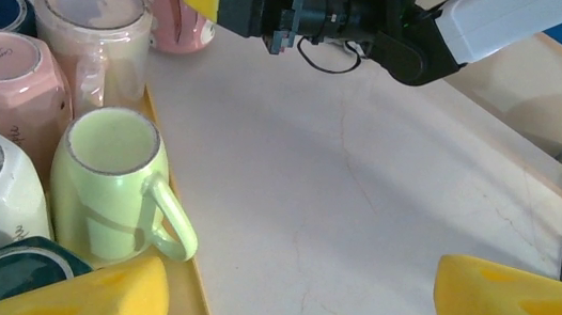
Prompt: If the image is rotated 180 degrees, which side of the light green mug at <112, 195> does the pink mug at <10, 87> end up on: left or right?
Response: right

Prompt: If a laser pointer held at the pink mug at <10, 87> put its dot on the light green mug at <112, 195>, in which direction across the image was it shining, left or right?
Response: right

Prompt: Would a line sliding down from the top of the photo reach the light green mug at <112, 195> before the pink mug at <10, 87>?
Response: no

